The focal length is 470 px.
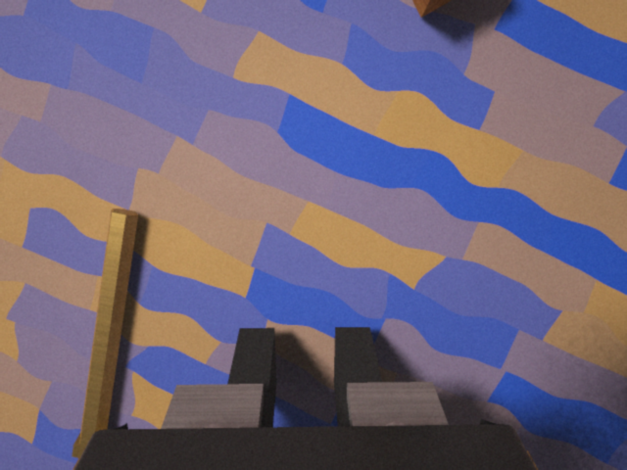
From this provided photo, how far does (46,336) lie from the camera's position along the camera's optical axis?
0.155 m

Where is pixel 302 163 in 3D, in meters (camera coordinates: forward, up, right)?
(0.143, 0.022, -0.003)

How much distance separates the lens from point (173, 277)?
0.493ft

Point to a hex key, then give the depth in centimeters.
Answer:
(108, 325), 14.6 centimeters

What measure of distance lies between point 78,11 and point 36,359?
11.2cm

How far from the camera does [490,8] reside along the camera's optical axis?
134 millimetres

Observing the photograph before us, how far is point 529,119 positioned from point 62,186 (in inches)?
5.65

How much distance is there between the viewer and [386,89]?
0.139m

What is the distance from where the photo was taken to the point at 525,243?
0.142m

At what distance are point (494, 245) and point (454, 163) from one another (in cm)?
2.8

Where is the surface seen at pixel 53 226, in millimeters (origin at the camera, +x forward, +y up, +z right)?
(150, 3, -83)

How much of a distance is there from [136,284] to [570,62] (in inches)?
5.77

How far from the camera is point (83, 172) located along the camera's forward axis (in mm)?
148

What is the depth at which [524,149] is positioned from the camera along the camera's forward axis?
5.47 inches

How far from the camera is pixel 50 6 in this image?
0.141 m
